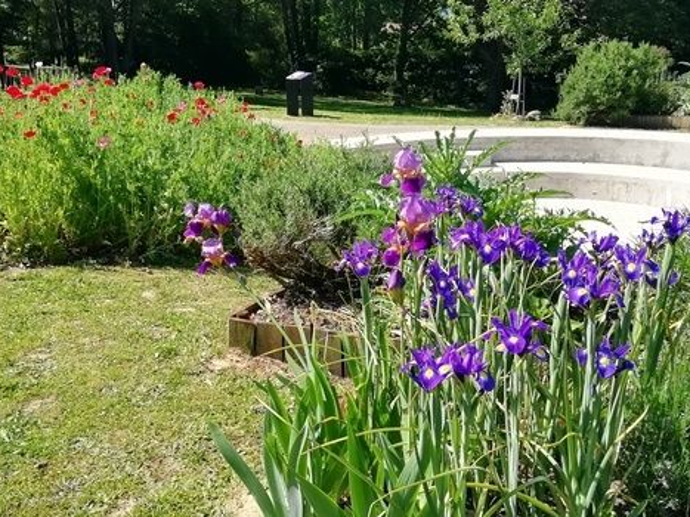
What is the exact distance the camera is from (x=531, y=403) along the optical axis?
1950mm

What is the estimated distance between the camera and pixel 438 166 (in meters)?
4.26

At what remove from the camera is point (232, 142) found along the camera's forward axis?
6.80m

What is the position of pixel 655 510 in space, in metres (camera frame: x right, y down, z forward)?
(0.84, 0.68, 2.25)

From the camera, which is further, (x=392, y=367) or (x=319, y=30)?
(x=319, y=30)

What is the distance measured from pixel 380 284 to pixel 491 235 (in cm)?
225

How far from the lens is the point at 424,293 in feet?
7.91

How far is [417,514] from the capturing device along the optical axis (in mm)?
1801

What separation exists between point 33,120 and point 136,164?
1.14 metres

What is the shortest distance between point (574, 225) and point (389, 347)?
1.82 metres

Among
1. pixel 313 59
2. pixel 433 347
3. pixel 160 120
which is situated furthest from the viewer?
pixel 313 59

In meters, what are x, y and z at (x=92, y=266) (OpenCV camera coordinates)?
(-1.68, 0.05, 5.64)

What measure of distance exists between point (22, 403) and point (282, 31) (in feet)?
91.1

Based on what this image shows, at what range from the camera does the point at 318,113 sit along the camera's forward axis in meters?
18.2

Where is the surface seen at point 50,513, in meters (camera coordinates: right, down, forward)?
(-0.96, 0.83, 2.75)

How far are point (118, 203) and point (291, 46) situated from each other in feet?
72.8

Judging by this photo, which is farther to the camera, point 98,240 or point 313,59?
point 313,59

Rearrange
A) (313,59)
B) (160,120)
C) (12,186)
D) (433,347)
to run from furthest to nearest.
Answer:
(313,59) > (160,120) > (12,186) > (433,347)

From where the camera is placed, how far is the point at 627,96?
44.0 feet

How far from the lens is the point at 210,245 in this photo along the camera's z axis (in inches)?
93.1

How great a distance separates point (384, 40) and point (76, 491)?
26.8 meters

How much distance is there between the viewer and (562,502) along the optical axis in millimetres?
1769

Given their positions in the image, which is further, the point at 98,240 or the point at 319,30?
the point at 319,30
